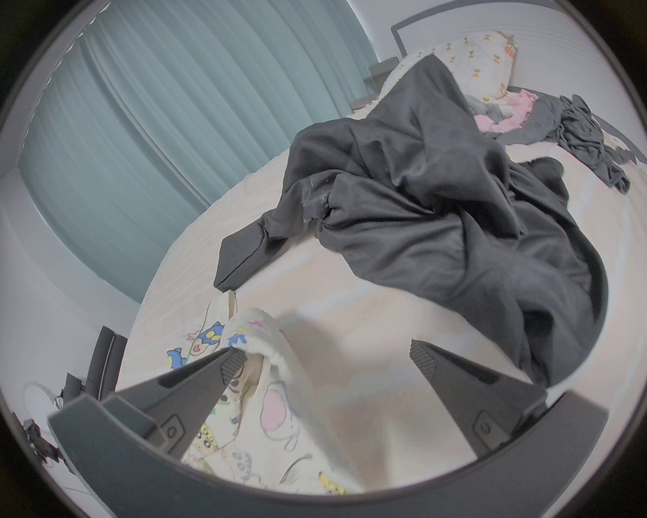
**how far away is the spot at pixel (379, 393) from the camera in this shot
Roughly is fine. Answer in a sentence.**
Looking through the camera, the spot at pixel (379, 393) is about 9 centimeters away.

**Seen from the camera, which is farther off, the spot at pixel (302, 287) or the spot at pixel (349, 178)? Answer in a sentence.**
Of the pair the spot at pixel (302, 287) and the spot at pixel (349, 178), the one farther out is the spot at pixel (302, 287).

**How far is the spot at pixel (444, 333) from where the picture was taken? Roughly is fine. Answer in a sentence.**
The distance between the camera and the spot at pixel (444, 333) comes out to 10 centimeters.

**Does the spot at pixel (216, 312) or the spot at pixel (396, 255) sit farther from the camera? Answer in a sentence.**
Ranking the spot at pixel (216, 312) and the spot at pixel (396, 255) by depth, the farther comes out as the spot at pixel (216, 312).

